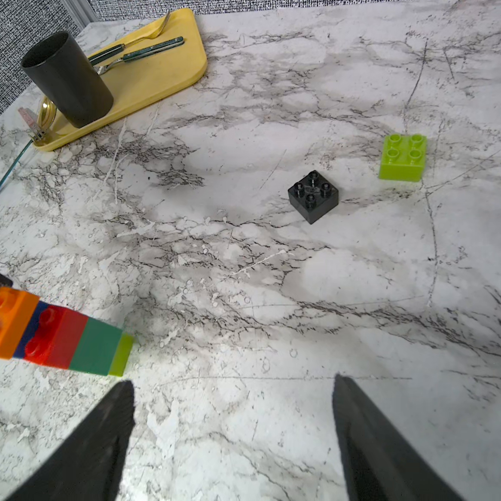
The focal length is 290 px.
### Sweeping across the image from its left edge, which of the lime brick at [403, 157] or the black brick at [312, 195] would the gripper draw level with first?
the black brick

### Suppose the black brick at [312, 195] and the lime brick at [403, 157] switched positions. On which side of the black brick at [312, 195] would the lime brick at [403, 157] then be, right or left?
left

